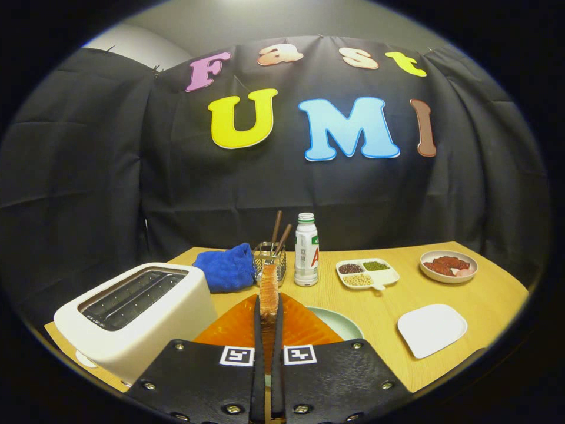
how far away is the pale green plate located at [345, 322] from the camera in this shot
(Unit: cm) 26.4 cm
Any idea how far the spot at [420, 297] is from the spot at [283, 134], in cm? 75.1 cm
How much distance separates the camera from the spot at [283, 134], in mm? 694 mm
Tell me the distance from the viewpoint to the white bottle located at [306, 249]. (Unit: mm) 442 mm
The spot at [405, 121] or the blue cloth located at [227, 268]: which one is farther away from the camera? the spot at [405, 121]
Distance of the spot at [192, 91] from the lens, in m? 0.741 m
